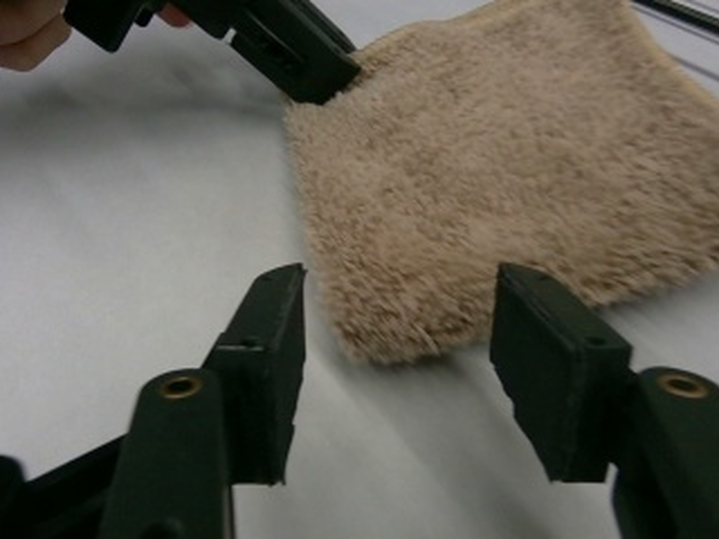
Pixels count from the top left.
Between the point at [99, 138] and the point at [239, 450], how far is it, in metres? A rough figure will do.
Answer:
around 0.17 metres
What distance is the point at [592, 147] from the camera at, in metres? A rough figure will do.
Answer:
around 0.14 metres
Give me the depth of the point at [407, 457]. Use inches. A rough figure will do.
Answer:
around 5 inches
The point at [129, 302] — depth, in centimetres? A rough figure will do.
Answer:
around 15 centimetres
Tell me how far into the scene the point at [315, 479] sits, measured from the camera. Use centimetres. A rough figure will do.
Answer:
around 12 centimetres
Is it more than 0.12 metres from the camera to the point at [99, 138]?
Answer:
yes
